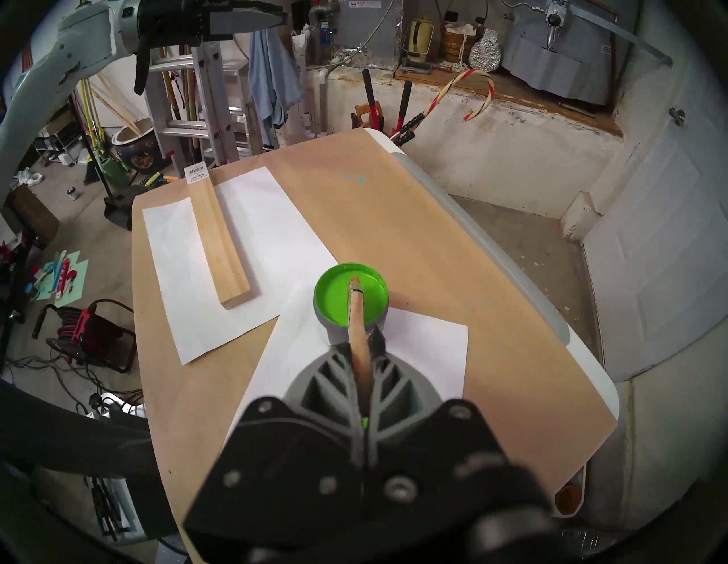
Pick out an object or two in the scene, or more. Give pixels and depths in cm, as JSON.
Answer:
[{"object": "green paint", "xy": [335, 292], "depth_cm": 25.9}]

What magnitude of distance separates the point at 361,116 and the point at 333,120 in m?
0.21

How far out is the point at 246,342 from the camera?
30.3 centimetres

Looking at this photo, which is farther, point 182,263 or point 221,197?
point 221,197

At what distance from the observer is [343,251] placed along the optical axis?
37.9 centimetres

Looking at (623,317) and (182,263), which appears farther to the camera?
(623,317)

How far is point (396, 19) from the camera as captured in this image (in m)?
1.11

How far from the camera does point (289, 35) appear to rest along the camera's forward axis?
4.019 ft

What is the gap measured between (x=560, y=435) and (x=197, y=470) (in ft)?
1.21

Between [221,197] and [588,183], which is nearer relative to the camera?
[221,197]

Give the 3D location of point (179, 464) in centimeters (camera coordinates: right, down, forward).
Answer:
(-17.8, 18.7, 23.0)

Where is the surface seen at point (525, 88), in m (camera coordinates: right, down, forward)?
(0.804, -0.904, 1.183)

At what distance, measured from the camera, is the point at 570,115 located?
3.543 ft

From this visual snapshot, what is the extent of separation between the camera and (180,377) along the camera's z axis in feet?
0.91

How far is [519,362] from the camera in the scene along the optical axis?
0.974 feet

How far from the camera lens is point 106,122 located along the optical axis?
1778 millimetres

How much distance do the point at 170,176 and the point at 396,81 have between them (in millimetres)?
1521

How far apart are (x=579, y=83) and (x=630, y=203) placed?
58.2 centimetres
